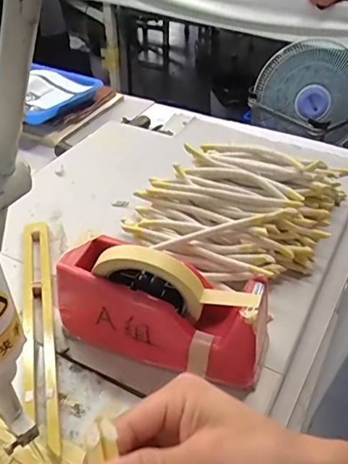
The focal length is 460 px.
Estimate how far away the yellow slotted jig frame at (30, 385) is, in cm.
49.0
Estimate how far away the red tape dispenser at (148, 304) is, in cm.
43.0
